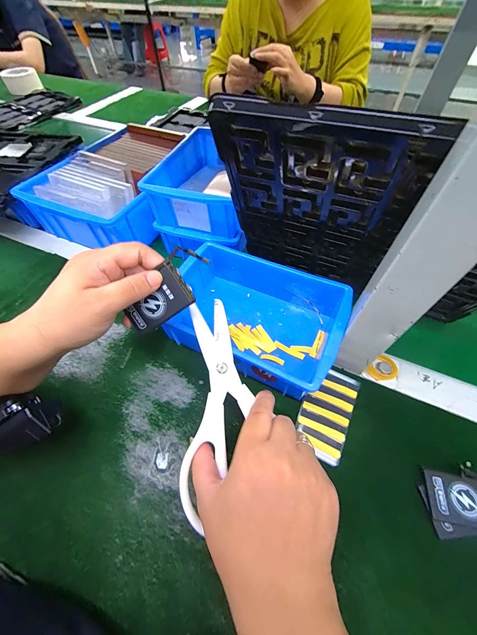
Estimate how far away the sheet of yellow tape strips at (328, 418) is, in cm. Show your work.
Edges: (343, 374), (318, 458)
Physical size ~ 9.4 cm
Apparent size = sqrt((343 - 318)**2 + (458 - 374)**2) = 88 px
Focal length ~ 250 px
Depth = focal length * physical size / apparent size = 250 * 9.4 / 88 = 26.7 cm
